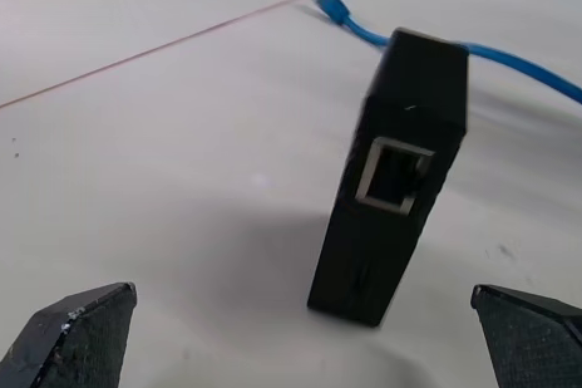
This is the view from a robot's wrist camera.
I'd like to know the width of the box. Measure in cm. Approximately 2.0 centimetres.
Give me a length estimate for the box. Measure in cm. Roughly 7.3 centimetres at its longest.
